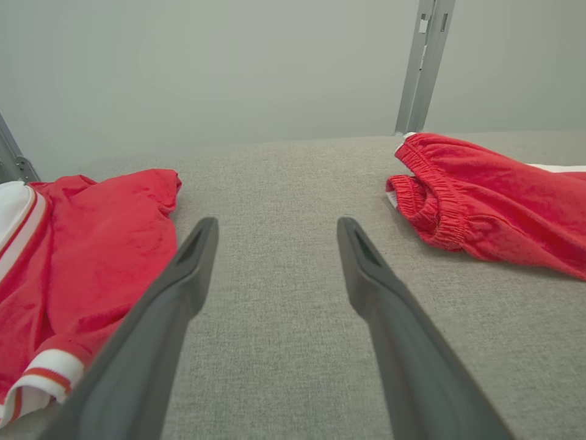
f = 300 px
Of the shorts at (519, 208) and the spot at pixel (302, 127), the one with the larger depth is the spot at pixel (302, 127).
Between the spot at pixel (353, 186) and the spot at pixel (415, 26), the one that lies farther from the camera is the spot at pixel (415, 26).
The difference in camera distance, the spot at pixel (157, 260) minus the spot at pixel (226, 328), is 31 millimeters.
A string stretched from the spot at pixel (415, 26) to the shorts at (519, 208) would measure 581 millimeters.
The real-world distance between the spot at pixel (226, 328) and the spot at pixel (335, 18) is approximately 658 millimeters.
The spot at pixel (162, 41) lies at roughly 595 millimeters from the camera.
